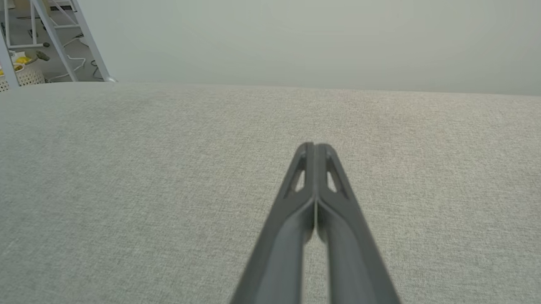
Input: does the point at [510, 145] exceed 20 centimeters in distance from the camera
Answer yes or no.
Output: yes
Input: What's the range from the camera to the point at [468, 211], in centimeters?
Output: Close to 24 centimeters.
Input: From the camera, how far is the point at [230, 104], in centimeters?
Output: Estimated at 43 centimeters.
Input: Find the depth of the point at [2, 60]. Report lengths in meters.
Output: Its depth is about 1.15 meters.
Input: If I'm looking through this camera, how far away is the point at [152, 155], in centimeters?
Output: It's roughly 35 centimeters from the lens.
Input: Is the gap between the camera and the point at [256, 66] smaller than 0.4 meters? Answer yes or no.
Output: no
